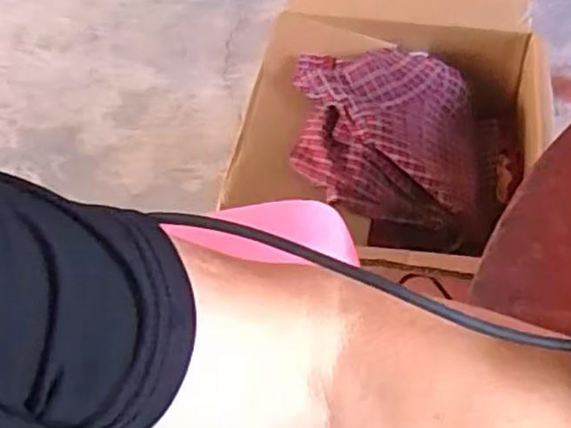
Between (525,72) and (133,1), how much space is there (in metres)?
0.811

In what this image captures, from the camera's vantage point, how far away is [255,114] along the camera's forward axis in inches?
30.52

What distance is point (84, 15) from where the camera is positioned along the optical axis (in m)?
1.291

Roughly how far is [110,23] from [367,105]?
728 mm

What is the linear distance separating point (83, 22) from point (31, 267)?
1.155m

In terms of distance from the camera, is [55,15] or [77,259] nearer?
[77,259]

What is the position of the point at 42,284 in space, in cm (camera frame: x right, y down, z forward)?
(-7.4, 2.1, 22.9)

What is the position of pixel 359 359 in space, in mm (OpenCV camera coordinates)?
(31, 59, 287)

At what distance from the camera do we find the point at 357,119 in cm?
73.2

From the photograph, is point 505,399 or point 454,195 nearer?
point 505,399

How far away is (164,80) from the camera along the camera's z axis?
1216 millimetres

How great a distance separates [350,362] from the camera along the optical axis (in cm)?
28.7

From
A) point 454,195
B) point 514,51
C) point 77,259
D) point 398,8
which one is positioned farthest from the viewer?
point 398,8

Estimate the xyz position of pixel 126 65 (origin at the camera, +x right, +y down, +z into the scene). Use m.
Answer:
(-0.282, -0.271, 1.251)

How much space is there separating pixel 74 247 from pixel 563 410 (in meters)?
0.202

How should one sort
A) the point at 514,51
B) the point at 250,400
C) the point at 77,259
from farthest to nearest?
the point at 514,51
the point at 250,400
the point at 77,259

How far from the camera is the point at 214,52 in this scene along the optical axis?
126.1 cm

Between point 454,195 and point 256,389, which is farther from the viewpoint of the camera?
point 454,195

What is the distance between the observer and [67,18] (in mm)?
1292

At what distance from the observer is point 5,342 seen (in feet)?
0.706

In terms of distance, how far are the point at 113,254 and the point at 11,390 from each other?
5.1 cm

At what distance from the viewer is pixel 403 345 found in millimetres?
287

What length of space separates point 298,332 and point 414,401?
0.057 meters
